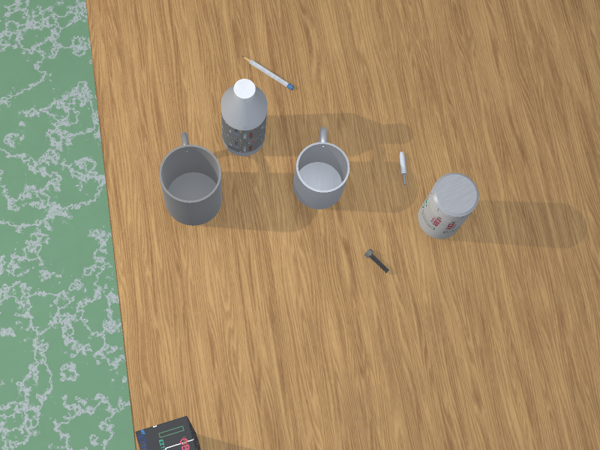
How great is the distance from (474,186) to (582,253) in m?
0.238

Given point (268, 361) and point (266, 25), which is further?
point (266, 25)

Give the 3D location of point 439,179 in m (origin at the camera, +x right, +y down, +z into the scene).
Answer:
(0.198, -0.064, 1.334)

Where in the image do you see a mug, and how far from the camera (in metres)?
(320, 173), 1.448 metres

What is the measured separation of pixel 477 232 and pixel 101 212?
1.160m

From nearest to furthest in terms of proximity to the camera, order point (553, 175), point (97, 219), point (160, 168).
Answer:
point (160, 168) → point (553, 175) → point (97, 219)

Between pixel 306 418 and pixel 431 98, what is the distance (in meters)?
0.542

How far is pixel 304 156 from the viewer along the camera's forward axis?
1400 mm

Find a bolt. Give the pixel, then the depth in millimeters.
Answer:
(376, 260), 1409 millimeters

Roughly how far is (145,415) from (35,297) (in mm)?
1009

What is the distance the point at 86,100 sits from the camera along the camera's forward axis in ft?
7.871

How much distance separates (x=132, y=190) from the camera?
4.674 feet

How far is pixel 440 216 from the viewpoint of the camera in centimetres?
134.0

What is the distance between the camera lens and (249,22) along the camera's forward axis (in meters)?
1.519

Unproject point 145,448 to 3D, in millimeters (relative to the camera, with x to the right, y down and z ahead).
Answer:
(-173, 250, 1051)

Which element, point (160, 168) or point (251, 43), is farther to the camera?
point (251, 43)

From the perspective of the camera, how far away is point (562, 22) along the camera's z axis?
155.7 centimetres

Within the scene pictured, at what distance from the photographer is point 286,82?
1485 mm

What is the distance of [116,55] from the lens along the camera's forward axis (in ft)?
4.879
